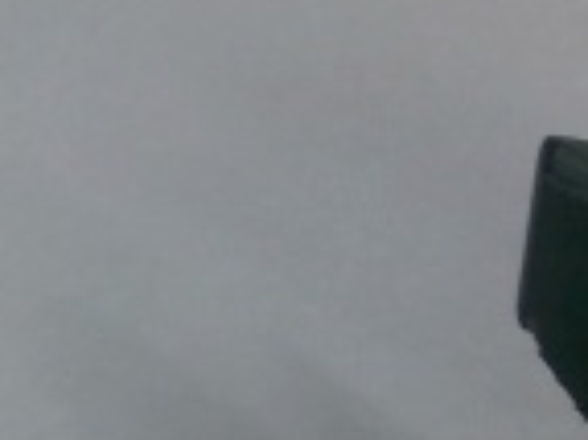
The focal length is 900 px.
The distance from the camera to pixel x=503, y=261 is 158 mm.
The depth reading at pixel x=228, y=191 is 161 mm.
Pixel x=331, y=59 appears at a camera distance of 182 mm.
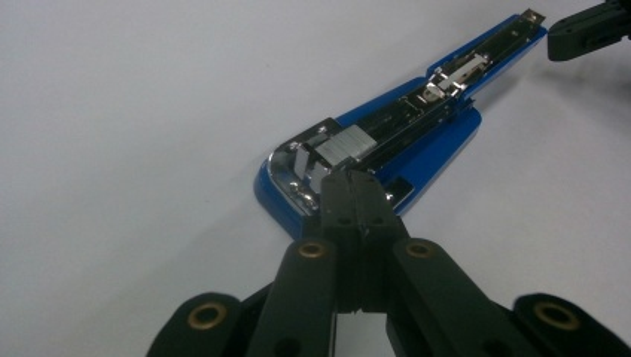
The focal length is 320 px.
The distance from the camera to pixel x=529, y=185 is 176 mm.
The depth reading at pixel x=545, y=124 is 212 mm.
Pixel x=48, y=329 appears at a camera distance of 102 mm.
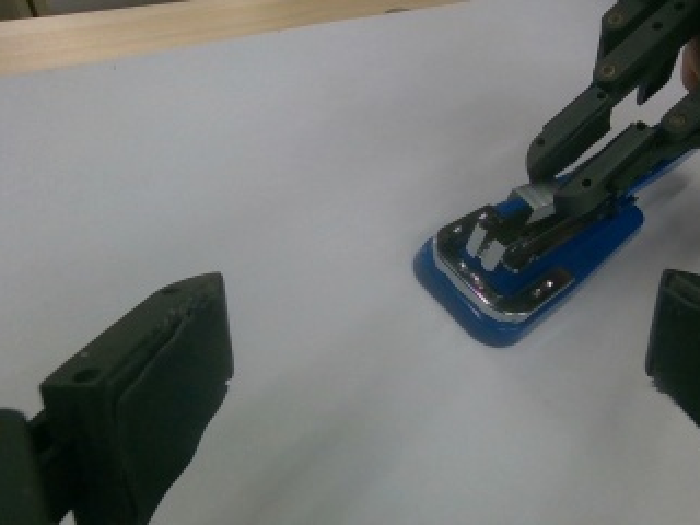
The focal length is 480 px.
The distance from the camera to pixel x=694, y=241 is 252 mm.
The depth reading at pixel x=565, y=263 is 206 mm.
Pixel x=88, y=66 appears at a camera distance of 272 mm.
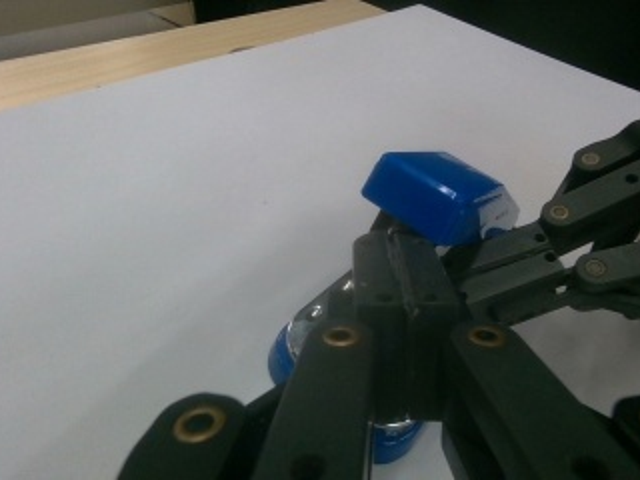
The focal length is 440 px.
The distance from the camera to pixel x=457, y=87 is 360 mm.
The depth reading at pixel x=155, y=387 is 145 mm.
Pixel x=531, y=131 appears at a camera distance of 322 mm.
